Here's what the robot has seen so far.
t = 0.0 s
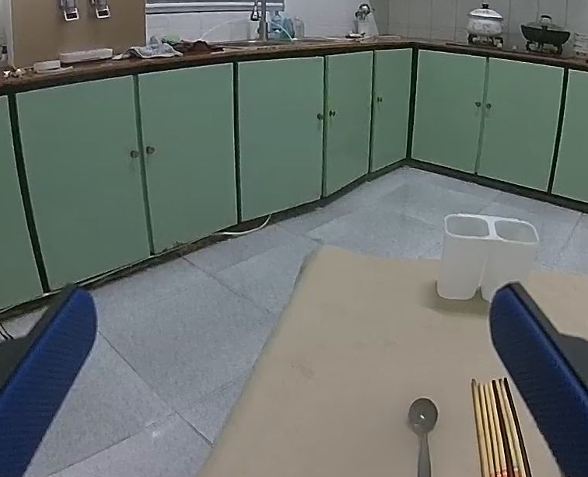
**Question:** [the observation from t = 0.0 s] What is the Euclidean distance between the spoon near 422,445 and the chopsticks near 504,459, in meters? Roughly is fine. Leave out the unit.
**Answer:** 0.1

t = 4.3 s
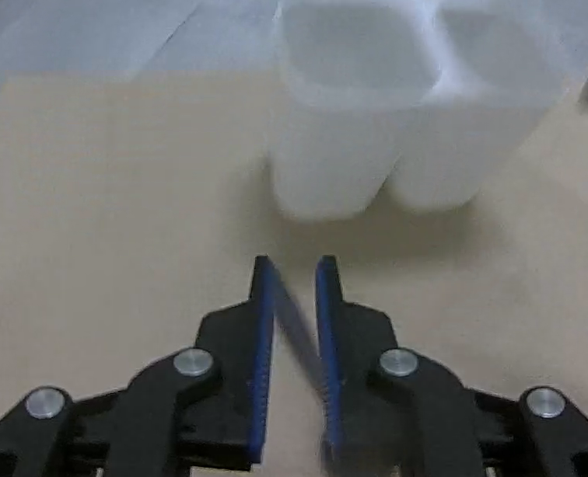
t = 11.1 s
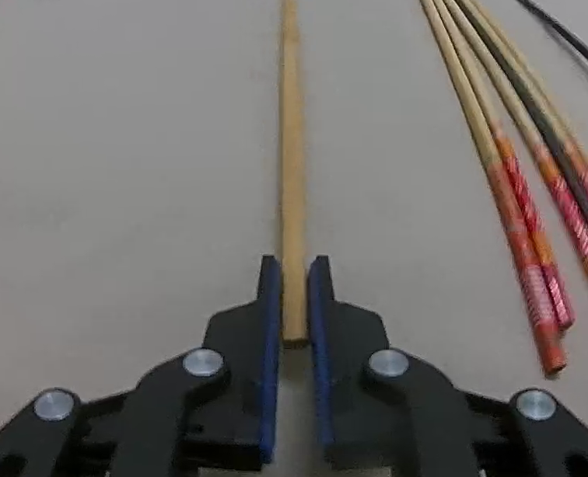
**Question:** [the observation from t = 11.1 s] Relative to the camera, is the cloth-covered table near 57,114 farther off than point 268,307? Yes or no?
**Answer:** yes

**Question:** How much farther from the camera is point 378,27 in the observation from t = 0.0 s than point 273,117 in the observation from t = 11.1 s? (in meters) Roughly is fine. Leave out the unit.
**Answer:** 2.9

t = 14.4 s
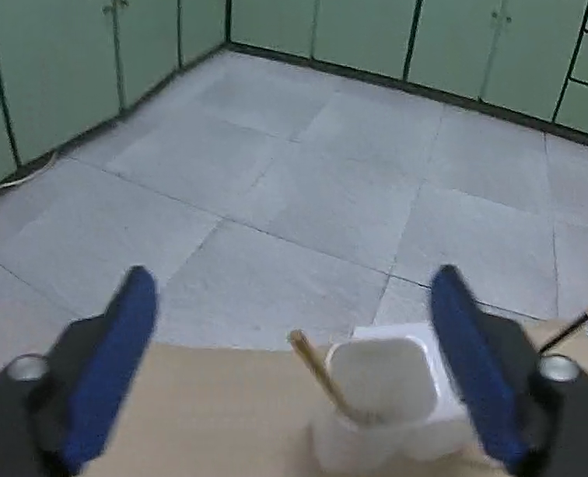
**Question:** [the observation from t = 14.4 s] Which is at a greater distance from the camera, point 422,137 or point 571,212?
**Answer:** point 422,137

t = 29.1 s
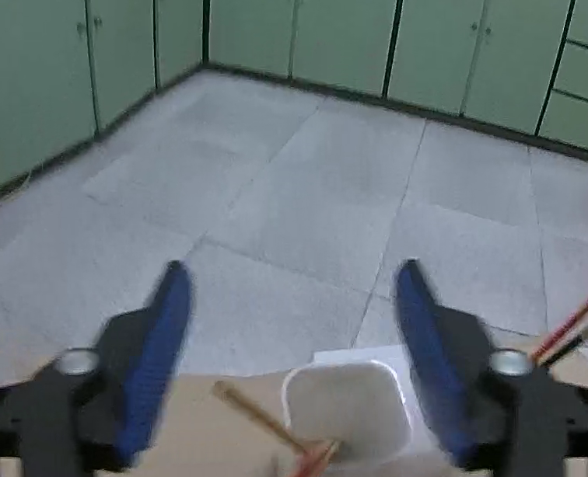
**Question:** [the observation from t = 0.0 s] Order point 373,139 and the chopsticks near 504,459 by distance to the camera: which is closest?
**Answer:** chopsticks near 504,459

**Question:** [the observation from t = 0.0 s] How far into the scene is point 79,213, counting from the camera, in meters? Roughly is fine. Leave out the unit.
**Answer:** 1.5

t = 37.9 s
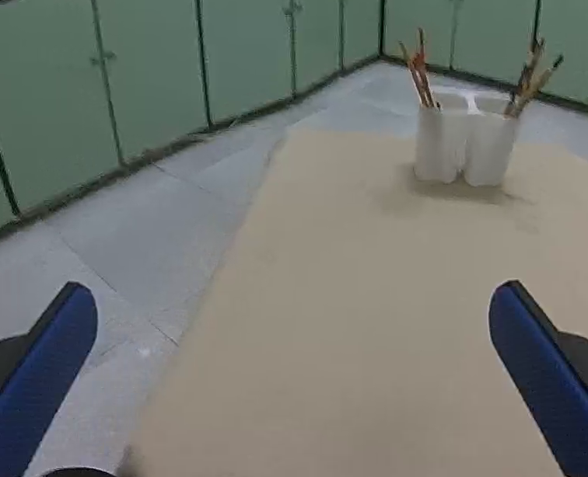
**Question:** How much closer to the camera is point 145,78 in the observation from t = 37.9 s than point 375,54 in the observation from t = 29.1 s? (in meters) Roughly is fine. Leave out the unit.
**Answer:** 0.4

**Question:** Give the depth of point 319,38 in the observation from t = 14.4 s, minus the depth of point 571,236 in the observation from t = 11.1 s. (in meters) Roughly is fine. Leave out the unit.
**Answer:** 1.9

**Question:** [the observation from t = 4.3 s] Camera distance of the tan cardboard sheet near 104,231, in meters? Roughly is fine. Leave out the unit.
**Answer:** 0.3

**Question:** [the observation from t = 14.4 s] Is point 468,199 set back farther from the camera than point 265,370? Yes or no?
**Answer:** yes

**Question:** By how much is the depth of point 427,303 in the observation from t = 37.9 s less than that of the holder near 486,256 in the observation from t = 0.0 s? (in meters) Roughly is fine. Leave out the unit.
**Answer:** 0.2

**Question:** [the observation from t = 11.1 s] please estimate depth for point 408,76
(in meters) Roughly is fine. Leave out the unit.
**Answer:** 0.2

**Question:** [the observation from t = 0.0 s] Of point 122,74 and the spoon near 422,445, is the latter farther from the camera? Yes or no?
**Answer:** no

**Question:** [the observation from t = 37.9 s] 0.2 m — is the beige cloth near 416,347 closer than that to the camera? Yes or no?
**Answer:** no

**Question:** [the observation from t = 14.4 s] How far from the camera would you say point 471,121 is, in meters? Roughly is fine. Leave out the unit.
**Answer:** 1.9

